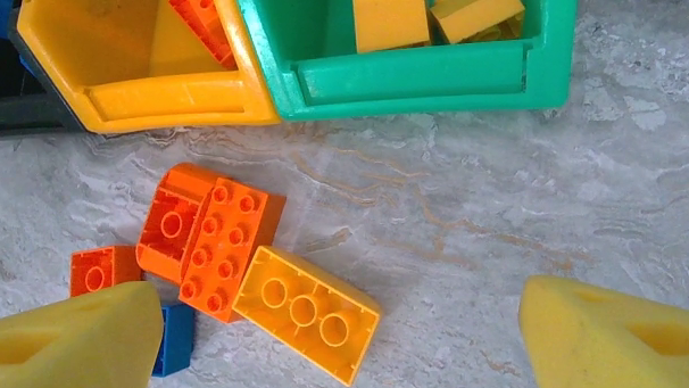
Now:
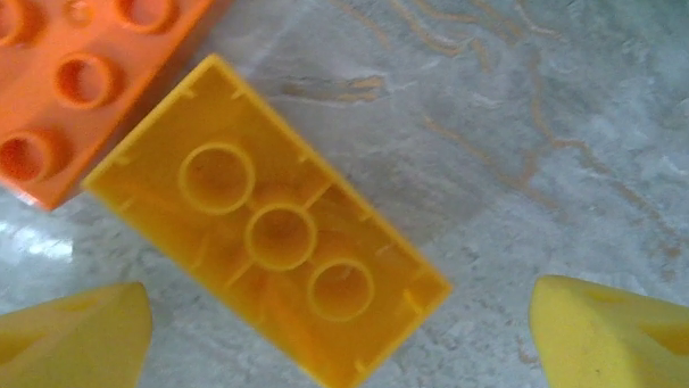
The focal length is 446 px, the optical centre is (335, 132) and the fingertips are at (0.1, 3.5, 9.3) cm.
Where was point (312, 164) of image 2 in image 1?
[304, 275]
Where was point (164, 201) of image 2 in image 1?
[259, 308]
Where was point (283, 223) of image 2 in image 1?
[306, 305]
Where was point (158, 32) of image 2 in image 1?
[243, 244]
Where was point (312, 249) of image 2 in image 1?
[316, 312]
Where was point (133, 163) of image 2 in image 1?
[246, 294]
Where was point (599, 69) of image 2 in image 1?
[454, 179]
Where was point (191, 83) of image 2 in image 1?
[256, 258]
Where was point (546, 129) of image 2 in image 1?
[438, 221]
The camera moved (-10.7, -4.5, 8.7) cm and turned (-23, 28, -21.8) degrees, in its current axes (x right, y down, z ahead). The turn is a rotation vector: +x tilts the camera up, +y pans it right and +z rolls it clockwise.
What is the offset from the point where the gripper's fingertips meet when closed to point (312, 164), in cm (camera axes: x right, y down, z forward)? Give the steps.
Same point in image 1: (304, 275)
Lens distortion: small
Without the rotation = (304, 275) rotated by (23, -28, 21.8) degrees = (40, 29)
Parallax in x = 40 - 312 = -272 px
Pixels from centre = 40 - 335 = -295 px
Depth = (focal length * move right - pixels from centre * move ahead) / parallax = (446 * (-10.7) - (-295) * 8.7) / (-272) = (-4772.2 - (-2566.5)) / (-272) = -2205.7 / (-272) = 8.1 cm
Right of the camera = (x - centre x) * depth / focal length = (312 - 335) * 8.1 / 446 = -0.4 cm
Down from the camera = (y - centre y) * depth / focal length = (164 - 132) * 8.1 / 446 = 0.6 cm
From the fingertips = (right, down, depth) - fingertips = (-0.4, 0.6, 8.1) - (0.1, 3.5, 9.3) = (-0.5, -2.9, -1.2) cm
Between the fingers? no
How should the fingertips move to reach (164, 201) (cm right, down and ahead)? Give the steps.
Same point in image 1: (259, 308)
Lens distortion: small
Without the rotation = (259, 308) rotated by (23, -28, 21.8) degrees = (-33, 45)
Parallax in x = -33 - 164 = -197 px
Pixels from centre = -33 - 335 = -368 px
Depth = (focal length * move right - pixels from centre * move ahead) / parallax = (446 * (-10.7) - (-368) * 8.7) / (-197) = (-4772.2 - (-3201.6)) / (-197) = -1570.6 / (-197) = 8.0 cm
Right of the camera = (x - centre x) * depth / focal length = (164 - 335) * 8.0 / 446 = -3.1 cm
Down from the camera = (y - centre y) * depth / focal length = (201 - 132) * 8.0 / 446 = 1.2 cm
From the fingertips = (right, down, depth) - fingertips = (-3.1, 1.2, 8.0) - (0.1, 3.5, 9.3) = (-3.2, -2.3, -1.3) cm
Between the fingers? no
